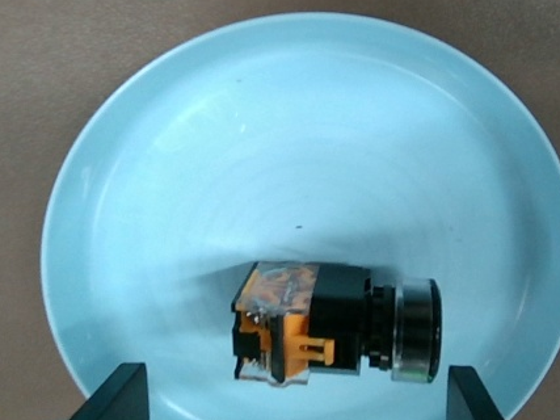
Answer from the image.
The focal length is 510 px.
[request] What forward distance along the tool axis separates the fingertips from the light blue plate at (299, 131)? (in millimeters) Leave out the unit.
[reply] 17
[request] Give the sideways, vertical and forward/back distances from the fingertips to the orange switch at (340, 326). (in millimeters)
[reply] right by 14, up by 24, back by 3
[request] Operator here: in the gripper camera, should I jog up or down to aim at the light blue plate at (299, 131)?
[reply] up
